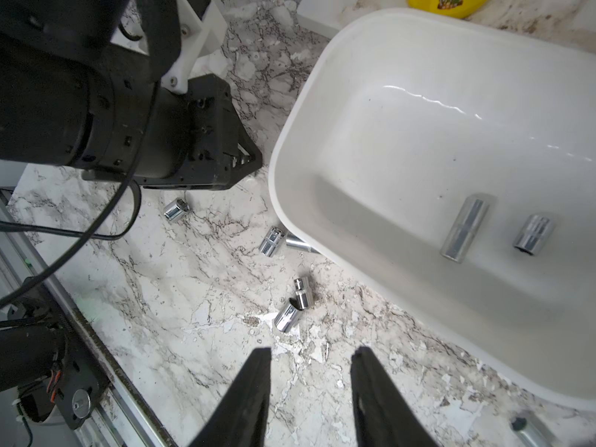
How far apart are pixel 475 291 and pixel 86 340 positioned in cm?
43.9

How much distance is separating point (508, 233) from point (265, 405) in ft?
0.675

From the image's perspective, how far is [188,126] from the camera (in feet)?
0.557

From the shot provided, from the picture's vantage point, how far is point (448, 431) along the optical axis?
0.634ft

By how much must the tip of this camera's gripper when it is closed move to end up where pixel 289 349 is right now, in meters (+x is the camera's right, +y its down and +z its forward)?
(-0.011, 0.063, 0.146)

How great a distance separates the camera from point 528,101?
0.547 feet

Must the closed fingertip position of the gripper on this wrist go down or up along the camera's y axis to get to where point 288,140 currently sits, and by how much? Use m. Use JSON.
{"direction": "up", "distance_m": 0.109}

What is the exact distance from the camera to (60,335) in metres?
0.323

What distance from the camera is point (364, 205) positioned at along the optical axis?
0.742 ft

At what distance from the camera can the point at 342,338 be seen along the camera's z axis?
226 millimetres

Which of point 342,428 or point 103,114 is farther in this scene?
point 342,428

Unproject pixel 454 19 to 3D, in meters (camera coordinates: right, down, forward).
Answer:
(0.099, -0.120, 0.155)

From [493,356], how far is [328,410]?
148 mm

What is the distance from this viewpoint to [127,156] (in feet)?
0.474

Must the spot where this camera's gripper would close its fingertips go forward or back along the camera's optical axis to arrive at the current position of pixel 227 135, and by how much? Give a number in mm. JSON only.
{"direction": "forward", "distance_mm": 80}

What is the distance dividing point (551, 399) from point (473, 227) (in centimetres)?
10.3

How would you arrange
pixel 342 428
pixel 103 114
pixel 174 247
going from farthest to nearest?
1. pixel 174 247
2. pixel 342 428
3. pixel 103 114

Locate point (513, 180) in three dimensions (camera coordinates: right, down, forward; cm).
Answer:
(16.6, -3.1, 18.8)

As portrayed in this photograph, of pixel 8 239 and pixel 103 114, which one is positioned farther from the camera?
pixel 8 239

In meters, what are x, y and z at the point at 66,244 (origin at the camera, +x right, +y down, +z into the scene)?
(-0.328, 0.028, 0.363)

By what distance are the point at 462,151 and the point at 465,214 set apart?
0.050 m

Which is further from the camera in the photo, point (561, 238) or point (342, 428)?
point (342, 428)

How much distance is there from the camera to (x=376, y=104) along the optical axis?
0.230m

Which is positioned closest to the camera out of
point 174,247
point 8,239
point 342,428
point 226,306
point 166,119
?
point 166,119

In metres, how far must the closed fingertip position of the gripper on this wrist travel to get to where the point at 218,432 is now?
0.040

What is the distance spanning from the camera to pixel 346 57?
194mm

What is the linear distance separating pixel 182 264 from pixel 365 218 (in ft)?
0.691
